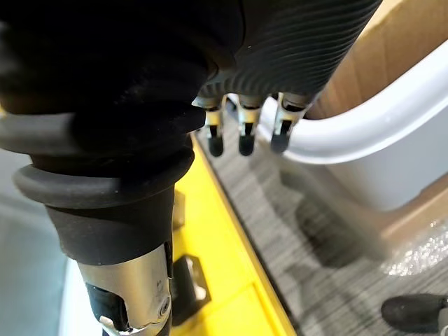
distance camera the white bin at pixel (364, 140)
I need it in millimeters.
151 millimeters.

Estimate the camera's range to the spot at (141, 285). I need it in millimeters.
68 millimeters.

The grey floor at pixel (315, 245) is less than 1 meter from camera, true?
Yes.

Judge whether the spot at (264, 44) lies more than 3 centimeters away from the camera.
Yes.

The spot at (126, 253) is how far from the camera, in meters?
0.06 meters.

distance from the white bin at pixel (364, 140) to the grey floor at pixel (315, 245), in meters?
0.51 meters.

